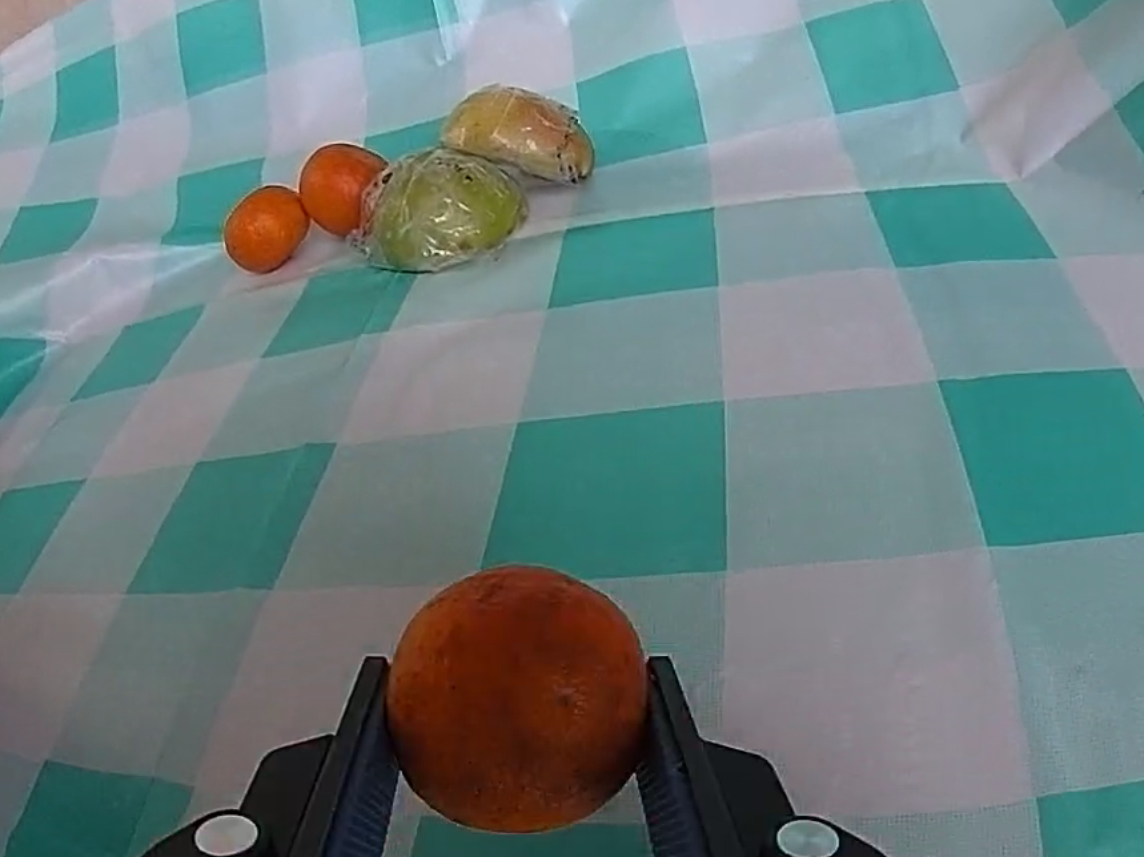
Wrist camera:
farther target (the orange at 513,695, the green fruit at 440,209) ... green fruit
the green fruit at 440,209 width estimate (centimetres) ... 6.4
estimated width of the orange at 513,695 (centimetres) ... 3.5
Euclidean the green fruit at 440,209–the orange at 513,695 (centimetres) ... 23.4
